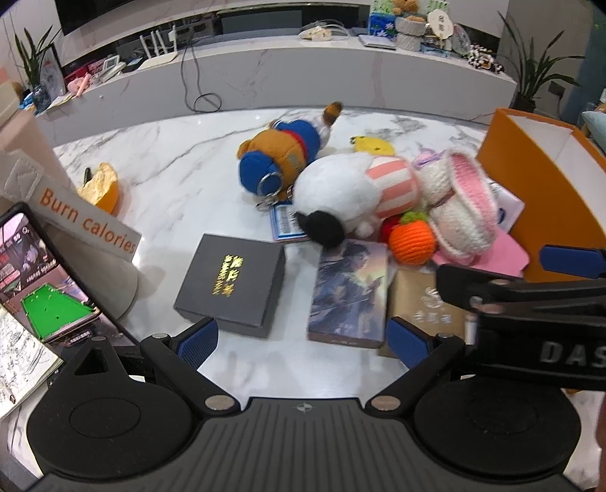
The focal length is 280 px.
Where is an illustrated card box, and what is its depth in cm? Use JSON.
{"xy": [350, 293], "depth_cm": 21.6}
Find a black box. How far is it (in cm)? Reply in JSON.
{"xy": [232, 282], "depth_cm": 21.1}
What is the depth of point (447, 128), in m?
0.399
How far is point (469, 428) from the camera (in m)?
0.045
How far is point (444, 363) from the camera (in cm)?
7.5
